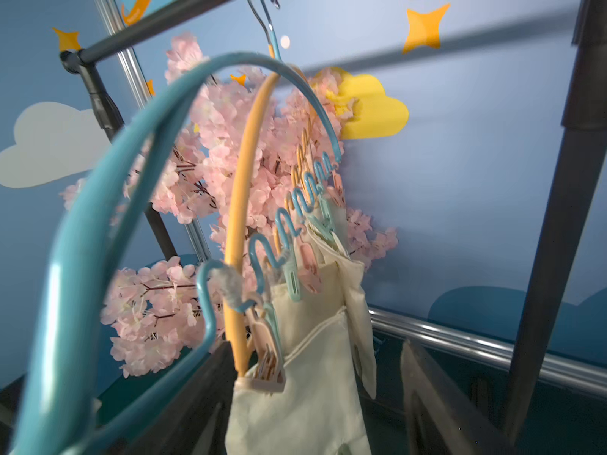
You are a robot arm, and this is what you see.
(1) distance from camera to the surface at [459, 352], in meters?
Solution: roughly 0.556 m
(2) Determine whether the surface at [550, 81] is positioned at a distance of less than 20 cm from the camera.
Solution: no
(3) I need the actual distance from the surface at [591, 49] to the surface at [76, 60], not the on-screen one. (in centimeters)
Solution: roughly 59.6 cm
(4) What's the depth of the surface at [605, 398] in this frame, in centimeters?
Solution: roughly 45.1 cm
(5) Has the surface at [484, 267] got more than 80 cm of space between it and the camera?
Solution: no
